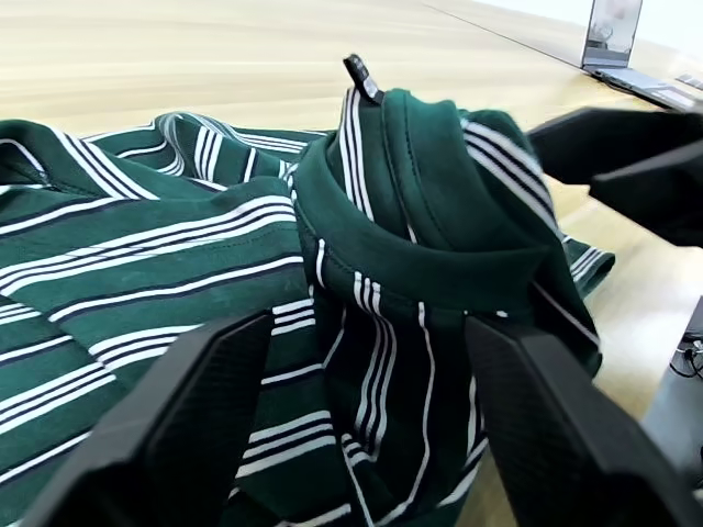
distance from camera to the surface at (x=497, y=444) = 7.6 cm
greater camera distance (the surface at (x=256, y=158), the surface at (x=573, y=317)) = The surface at (x=256, y=158)
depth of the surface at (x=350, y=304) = 11.3 cm
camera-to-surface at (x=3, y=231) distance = 11.4 cm
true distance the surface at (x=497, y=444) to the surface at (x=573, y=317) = 5.7 cm
